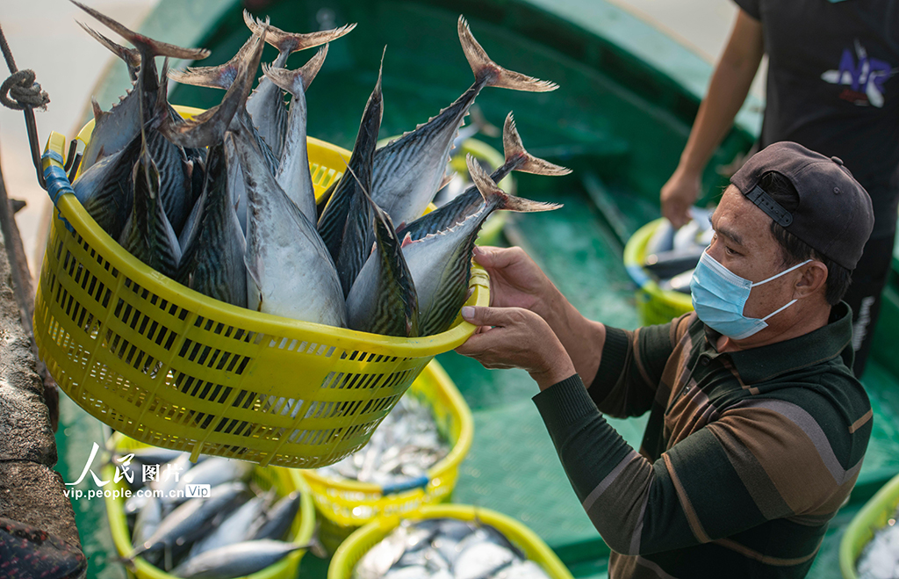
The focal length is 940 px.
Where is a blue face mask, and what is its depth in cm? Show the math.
Position in the image: (727, 299)
Edges: (690, 279), (765, 319)
Apparent size = √((765 − 690)² + (319 − 279)²) = 85 px
Real size ≈ 12.9 cm
Depth = focal length × real size / apparent size = 940 × 12.9 / 85 = 142.7 cm
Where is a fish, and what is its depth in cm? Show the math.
Position in the image: (349, 199)
Edges: (344, 297), (385, 48)
Apparent size = √((385 − 344)² + (297 − 48)²) = 252 px
Real size ≈ 35.5 cm
Depth = focal length × real size / apparent size = 940 × 35.5 / 252 = 132.4 cm
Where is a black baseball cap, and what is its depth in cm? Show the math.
Position in the image: (819, 199)
Edges: (752, 155), (866, 242)
Apparent size = √((866 − 752)² + (242 − 155)²) = 143 px
Real size ≈ 20.1 cm
Depth = focal length × real size / apparent size = 940 × 20.1 / 143 = 132.1 cm
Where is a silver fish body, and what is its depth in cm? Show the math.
Position in the image: (436, 139)
Edges: (382, 206), (495, 63)
Apparent size = √((495 − 382)² + (206 − 63)²) = 182 px
Real size ≈ 27.4 cm
Depth = focal length × real size / apparent size = 940 × 27.4 / 182 = 141.5 cm
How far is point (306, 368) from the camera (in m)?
1.15
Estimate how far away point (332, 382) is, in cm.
118.9
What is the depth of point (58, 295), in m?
1.20
